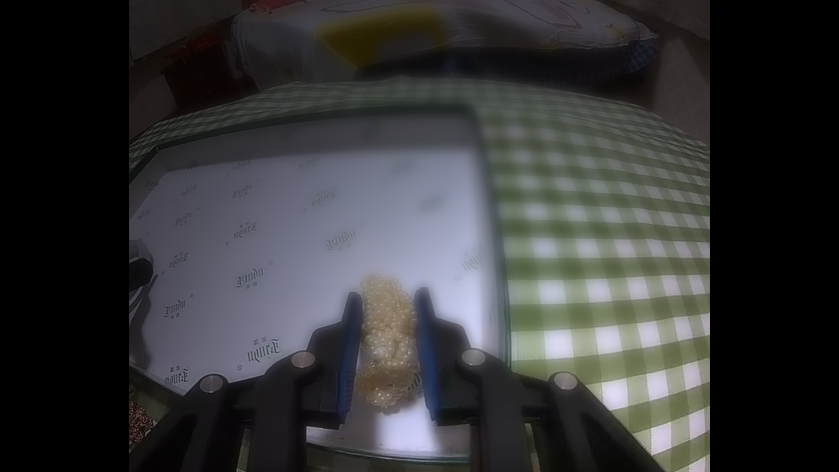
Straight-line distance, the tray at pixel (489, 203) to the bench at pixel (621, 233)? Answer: About 0.100 m
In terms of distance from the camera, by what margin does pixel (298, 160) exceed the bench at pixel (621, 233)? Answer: About 0.064 m
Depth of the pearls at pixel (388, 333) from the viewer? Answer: About 0.110 m
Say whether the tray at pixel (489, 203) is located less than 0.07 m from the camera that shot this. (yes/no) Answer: No
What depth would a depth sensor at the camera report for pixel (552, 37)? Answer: About 0.574 m
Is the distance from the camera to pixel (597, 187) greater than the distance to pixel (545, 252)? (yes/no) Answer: Yes
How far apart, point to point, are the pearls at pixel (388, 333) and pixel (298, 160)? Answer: About 0.178 m
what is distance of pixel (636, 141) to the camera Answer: About 0.236 m
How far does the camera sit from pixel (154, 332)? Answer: About 0.129 m
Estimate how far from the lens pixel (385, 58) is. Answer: About 0.425 m
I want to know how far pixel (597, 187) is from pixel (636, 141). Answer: About 0.111 m
